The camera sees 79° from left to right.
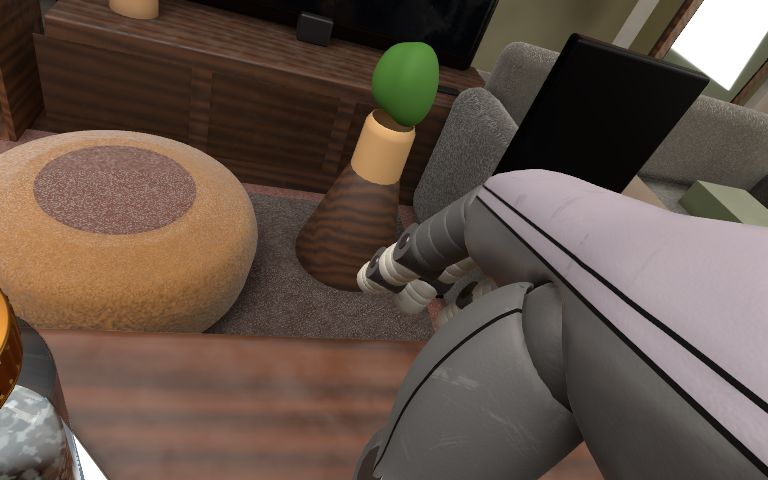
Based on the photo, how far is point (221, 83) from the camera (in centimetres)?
151.1

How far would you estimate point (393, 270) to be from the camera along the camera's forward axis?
0.17 metres

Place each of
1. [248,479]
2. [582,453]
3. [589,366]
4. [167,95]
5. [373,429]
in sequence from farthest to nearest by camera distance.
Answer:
[167,95], [582,453], [373,429], [248,479], [589,366]

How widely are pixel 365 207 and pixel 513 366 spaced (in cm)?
134.6

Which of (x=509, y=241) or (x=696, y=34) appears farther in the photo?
(x=696, y=34)

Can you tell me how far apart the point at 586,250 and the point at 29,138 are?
2021mm

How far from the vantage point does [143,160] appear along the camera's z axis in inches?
50.64

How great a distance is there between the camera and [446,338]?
83 mm

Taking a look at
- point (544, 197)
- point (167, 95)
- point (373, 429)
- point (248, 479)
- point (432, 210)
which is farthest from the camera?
point (432, 210)

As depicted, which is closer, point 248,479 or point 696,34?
point 248,479

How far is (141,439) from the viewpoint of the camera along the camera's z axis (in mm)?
373

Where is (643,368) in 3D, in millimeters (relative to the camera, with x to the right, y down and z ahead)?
(30, 15, 54)

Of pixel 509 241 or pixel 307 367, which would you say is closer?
pixel 509 241

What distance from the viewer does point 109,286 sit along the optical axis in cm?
101.0

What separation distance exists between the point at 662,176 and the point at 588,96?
1151 mm

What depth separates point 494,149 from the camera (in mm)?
1432

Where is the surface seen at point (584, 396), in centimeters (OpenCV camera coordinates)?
(2.7, 2.1, 6.2)

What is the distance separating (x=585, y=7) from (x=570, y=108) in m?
2.63

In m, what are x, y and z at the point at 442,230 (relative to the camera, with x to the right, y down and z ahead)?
(0.018, -0.003, 0.144)

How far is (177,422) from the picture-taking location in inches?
15.37

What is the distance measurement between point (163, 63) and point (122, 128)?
11.24 inches

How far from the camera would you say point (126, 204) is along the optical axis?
1.15 metres

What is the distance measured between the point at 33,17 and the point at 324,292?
4.521ft
